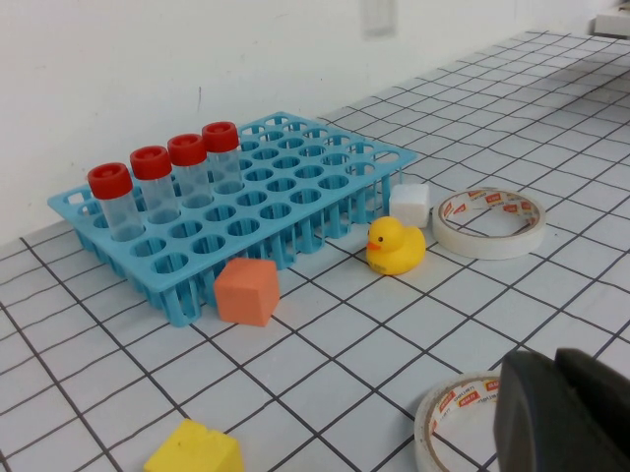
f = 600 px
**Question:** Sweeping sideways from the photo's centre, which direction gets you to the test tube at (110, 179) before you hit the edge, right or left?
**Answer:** left

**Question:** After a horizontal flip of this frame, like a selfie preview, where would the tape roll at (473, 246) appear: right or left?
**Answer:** left

